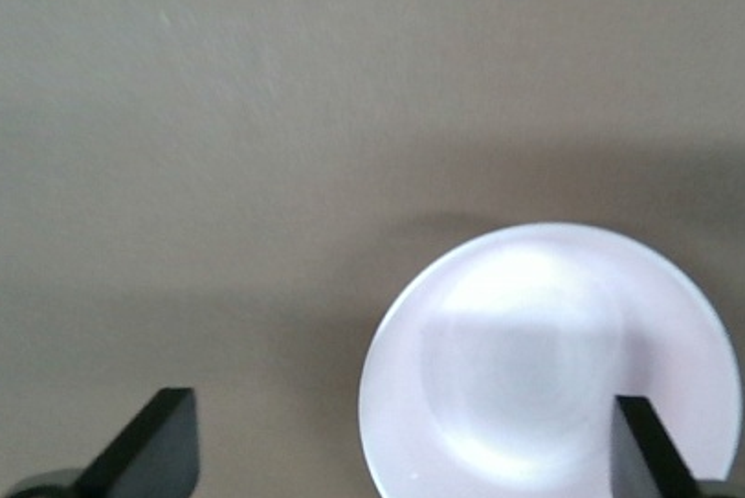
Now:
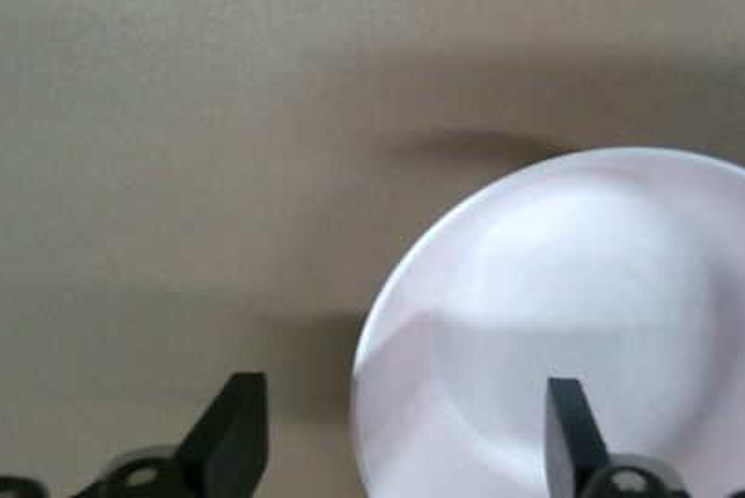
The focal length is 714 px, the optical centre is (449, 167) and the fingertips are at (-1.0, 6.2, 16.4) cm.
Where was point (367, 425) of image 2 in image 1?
[366, 418]
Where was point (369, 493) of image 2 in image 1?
[367, 465]
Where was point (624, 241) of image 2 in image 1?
[561, 294]
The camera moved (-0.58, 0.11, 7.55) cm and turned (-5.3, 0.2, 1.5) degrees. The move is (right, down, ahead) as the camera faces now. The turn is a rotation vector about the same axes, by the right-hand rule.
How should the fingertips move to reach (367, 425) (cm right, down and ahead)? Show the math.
Match in image 1: (366, 418)
Lens distortion: small
Without the rotation = (366, 418) rotated by (5.3, -0.2, -1.5) degrees = (371, 348)
Parallax in y = 348 - 425 = -77 px
Pixels from centre = 348 - 167 = 181 px
Depth = (focal length · move down - pixels from centre · move ahead) / parallax = (714 · 0.11 - 181 · 7.55) / (-77) = (78.54 - 1366.55) / (-77) = -1288.01 / (-77) = 16.7 cm
Right of the camera = (x - centre x) · depth / focal length = (367 - 449) · 16.7 / 714 = -1.9 cm
Down from the camera = (y - centre y) · depth / focal length = (425 - 167) · 16.7 / 714 = 6.0 cm
From the fingertips = (right, down, depth) - fingertips = (-1.9, 6.0, 16.7) - (-1.0, 6.2, 16.4) = (-0.9, -0.2, 0.3) cm
Between the fingers? yes
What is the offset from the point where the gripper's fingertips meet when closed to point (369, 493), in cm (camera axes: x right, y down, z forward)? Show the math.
Match in image 1: (367, 465)
Lens distortion: small
Without the rotation = (367, 465) rotated by (5.3, -0.2, -1.5) degrees = (374, 392)
Parallax in y = 392 - 493 = -101 px
Pixels from centre = 392 - 167 = 225 px
Depth = (focal length · move down - pixels from centre · move ahead) / parallax = (714 · 0.11 - 225 · 7.55) / (-101) = (78.54 - 1698.75) / (-101) = -1620.21 / (-101) = 16.0 cm
Right of the camera = (x - centre x) · depth / focal length = (369 - 449) · 16.0 / 714 = -1.8 cm
Down from the camera = (y - centre y) · depth / focal length = (493 - 167) · 16.0 / 714 = 7.3 cm
From the fingertips = (right, down, depth) - fingertips = (-1.8, 7.3, 16.0) - (-1.0, 6.2, 16.4) = (-0.8, 1.1, -0.4) cm
Between the fingers? maybe
